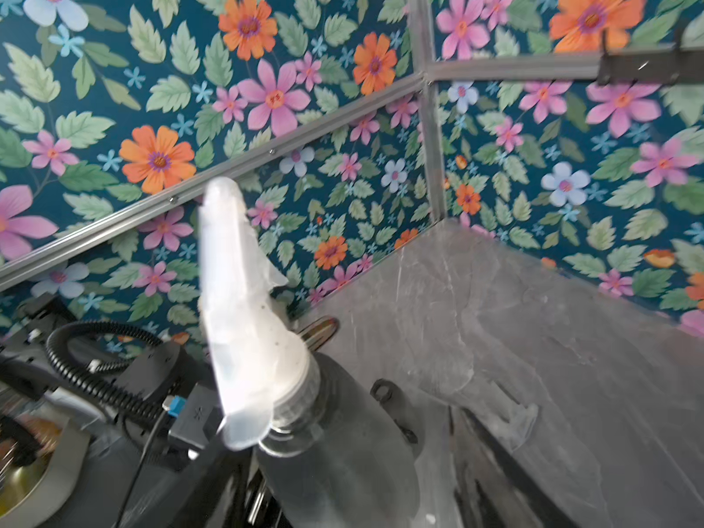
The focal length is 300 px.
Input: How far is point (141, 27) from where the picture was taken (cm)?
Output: 44.9 cm.
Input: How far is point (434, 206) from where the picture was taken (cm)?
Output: 92.4 cm.
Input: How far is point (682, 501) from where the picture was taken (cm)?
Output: 38.3 cm.
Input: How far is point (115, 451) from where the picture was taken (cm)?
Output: 62.5 cm.
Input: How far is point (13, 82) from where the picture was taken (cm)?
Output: 40.3 cm.
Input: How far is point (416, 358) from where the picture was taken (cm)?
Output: 61.7 cm.
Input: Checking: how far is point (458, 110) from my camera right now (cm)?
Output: 71.1 cm.
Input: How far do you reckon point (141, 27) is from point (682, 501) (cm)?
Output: 97.0 cm.
